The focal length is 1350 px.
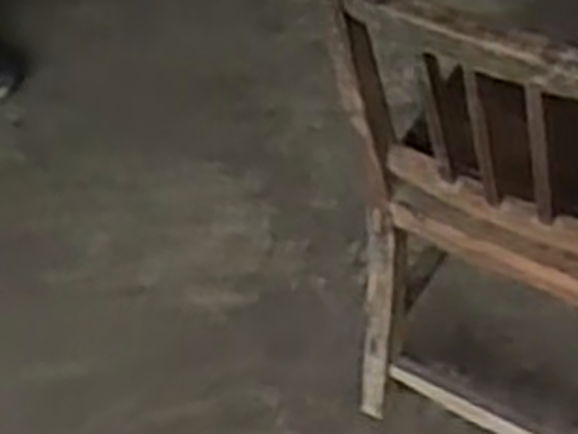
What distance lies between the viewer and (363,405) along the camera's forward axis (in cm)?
165.6

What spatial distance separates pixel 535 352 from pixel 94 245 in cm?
63.0

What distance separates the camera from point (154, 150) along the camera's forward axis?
2077mm

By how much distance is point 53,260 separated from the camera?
1900 mm

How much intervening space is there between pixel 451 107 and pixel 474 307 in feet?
1.500

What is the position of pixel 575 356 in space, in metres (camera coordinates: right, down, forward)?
(0.376, 0.183, 1.764)

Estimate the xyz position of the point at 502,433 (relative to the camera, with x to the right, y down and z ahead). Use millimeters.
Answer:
(247, 250, 1557)

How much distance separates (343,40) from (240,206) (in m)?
0.797

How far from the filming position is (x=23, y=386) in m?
1.701

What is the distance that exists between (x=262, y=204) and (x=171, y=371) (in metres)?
0.353

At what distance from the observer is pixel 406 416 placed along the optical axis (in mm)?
1621

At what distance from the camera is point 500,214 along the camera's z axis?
1319 millimetres

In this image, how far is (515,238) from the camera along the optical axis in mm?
1333

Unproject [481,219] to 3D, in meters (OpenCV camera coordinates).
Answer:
(0.193, 0.003, 1.346)

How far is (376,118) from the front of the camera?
1.296m

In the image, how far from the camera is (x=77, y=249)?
1906mm

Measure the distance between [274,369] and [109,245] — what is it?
1.081 ft
